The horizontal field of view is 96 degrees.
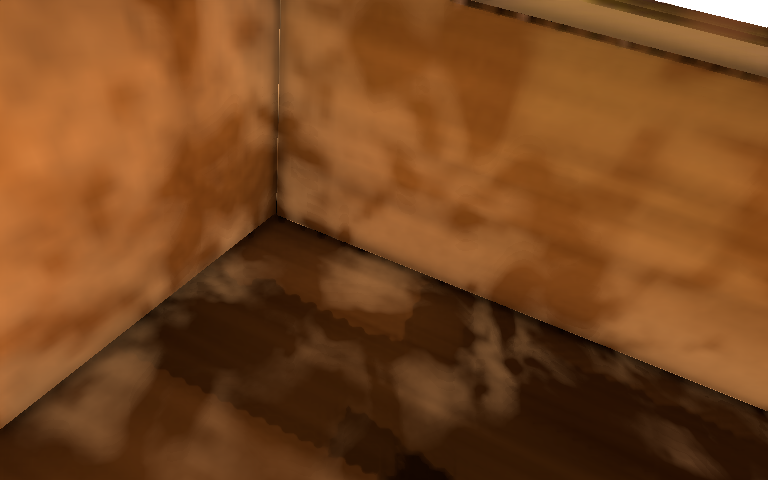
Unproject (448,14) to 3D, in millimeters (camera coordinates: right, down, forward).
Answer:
(19, -66, 102)

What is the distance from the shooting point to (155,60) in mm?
84

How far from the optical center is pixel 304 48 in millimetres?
121

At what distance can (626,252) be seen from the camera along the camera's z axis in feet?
0.395

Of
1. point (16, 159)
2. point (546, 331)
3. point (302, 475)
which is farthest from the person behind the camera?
point (546, 331)

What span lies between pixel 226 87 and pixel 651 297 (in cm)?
16.1

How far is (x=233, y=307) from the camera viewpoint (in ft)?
0.404

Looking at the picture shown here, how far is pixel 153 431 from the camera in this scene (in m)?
0.089

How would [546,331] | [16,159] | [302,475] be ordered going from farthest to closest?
[546,331] > [302,475] > [16,159]

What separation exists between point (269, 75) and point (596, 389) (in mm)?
164

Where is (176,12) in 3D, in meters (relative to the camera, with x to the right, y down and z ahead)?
(-0.050, -0.055, 0.085)

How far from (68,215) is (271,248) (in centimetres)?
7.6

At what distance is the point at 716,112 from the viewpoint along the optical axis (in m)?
0.093

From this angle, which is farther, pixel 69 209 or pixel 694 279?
pixel 694 279

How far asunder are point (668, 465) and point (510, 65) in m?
0.133

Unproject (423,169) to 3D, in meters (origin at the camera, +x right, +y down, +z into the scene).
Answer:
(0.015, -0.026, 0.130)

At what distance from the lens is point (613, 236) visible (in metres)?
0.119

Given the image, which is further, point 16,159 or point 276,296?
point 276,296

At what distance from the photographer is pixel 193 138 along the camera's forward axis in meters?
0.104

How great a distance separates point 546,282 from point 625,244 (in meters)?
0.030

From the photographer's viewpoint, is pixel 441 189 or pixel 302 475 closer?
pixel 302 475

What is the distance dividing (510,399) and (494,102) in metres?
0.097

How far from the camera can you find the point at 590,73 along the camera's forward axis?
98mm
